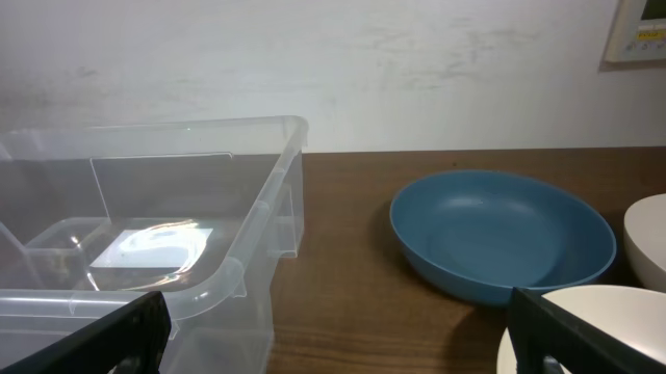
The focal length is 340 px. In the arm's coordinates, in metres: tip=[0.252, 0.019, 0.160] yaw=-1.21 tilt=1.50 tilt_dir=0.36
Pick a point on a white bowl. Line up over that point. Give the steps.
White bowl: pixel (622, 311)
Going straight down, the gripper lands: below the image
Offset right in the image ≈ 0.201 m
Offset up in the image ≈ 0.103 m
Image right, in the arm's axes = (cos(yaw), sin(yaw)) = (cos(-1.21), sin(-1.21)) = (0.353, -0.936)
Image up, in the arm's axes = (-sin(yaw), cos(yaw)) = (0.936, 0.353)
Move = offset right × image right + offset up × image up = 0.201 × (0.353, -0.936) + 0.103 × (0.936, 0.353) = (0.167, -0.152) m
New position = tip + move = (0.252, 0.019) + (0.167, -0.152) = (0.419, -0.133) m
Length of the move = √(0.167² + (-0.152)²) = 0.226 m
Lined up already (within 0.02 m)? 0.226 ≥ 0.02, so no
